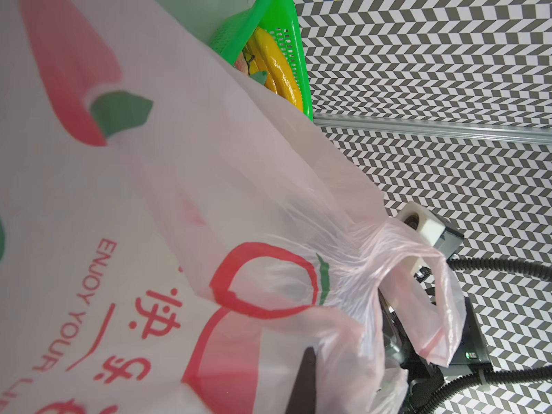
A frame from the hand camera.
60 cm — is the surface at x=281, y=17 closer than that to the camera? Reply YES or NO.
YES

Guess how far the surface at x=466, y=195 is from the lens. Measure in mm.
~687 mm

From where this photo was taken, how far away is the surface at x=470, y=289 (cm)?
~64.4 cm

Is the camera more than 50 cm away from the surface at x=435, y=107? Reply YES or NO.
YES

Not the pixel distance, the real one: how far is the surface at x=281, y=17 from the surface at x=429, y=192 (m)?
~0.658 m

